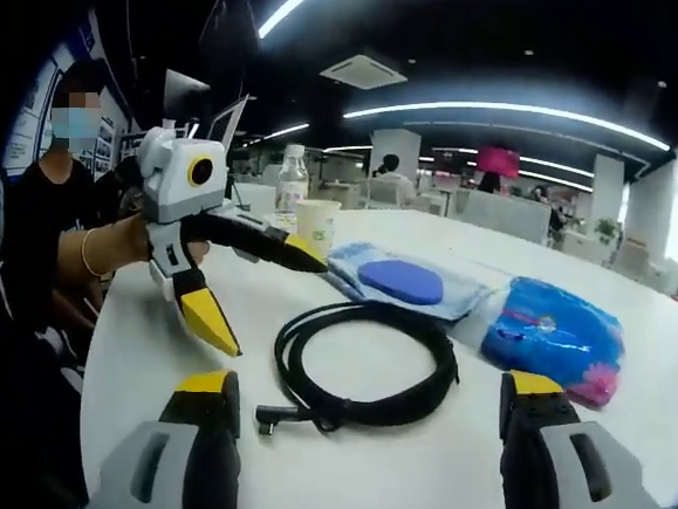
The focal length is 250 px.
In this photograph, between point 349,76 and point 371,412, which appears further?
point 349,76

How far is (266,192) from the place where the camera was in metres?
1.990

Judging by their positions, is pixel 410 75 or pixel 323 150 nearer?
pixel 410 75

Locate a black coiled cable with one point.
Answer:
[365, 366]

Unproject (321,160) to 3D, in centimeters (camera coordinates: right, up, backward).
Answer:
(-39.7, 198.3, -496.2)

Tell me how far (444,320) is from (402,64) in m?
3.603

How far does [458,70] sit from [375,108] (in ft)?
6.319

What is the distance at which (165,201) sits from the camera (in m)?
0.165

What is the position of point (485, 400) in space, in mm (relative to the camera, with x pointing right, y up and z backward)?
(99, -102, -126)

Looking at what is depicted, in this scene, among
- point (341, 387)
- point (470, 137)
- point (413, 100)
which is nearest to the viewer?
point (341, 387)

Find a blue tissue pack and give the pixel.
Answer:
(553, 337)

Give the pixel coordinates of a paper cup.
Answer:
(316, 228)

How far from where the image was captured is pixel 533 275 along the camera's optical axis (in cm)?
39.5

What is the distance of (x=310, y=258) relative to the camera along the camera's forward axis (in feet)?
0.751

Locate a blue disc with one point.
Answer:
[406, 282]

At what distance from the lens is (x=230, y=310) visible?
0.226 metres

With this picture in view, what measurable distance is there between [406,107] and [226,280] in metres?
4.486

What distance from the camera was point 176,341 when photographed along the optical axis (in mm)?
167

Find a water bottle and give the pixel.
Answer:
(293, 179)

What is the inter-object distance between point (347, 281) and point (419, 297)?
3.54 inches

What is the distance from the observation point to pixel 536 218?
1.059 metres

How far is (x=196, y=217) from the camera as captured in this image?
0.206 metres
